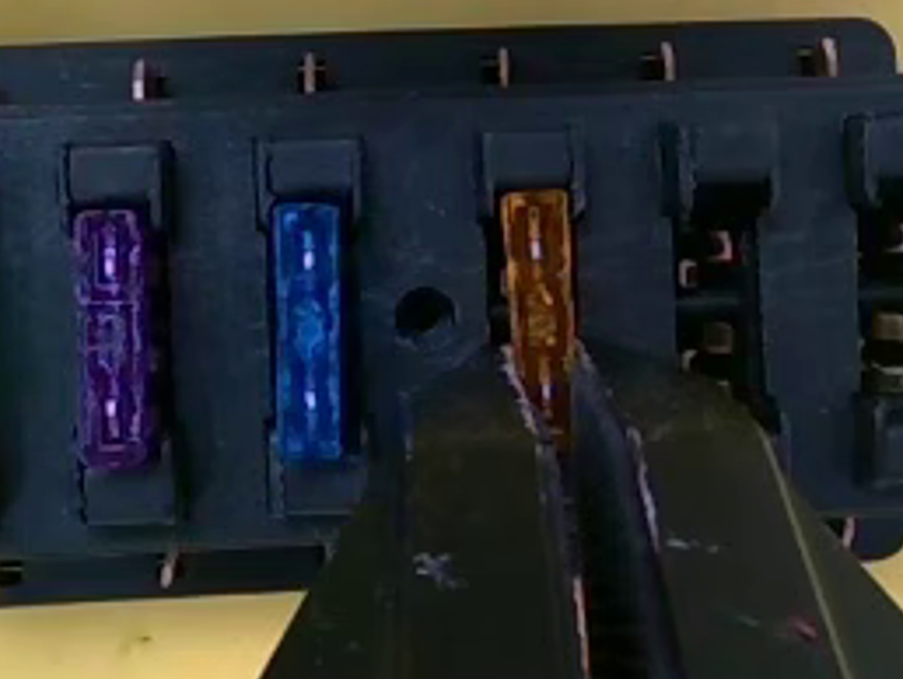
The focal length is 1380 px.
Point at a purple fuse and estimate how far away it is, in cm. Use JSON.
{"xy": [117, 271], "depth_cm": 10.7}
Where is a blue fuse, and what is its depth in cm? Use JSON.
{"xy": [302, 229], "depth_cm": 10.8}
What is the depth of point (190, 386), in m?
0.111
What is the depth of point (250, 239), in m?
0.111
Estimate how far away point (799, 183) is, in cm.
11.4
